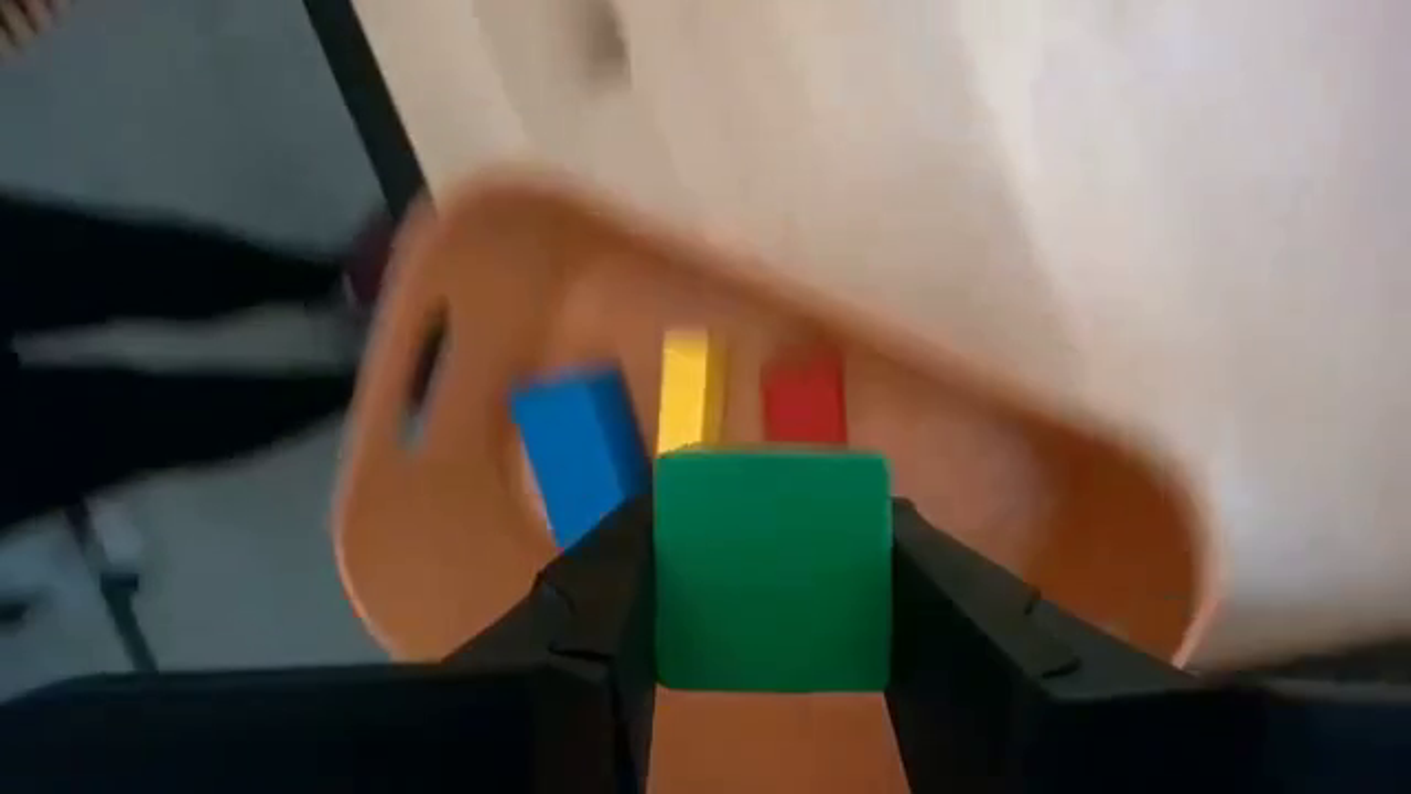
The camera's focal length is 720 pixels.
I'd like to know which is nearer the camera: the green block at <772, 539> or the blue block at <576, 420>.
green block

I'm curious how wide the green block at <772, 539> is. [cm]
2.8

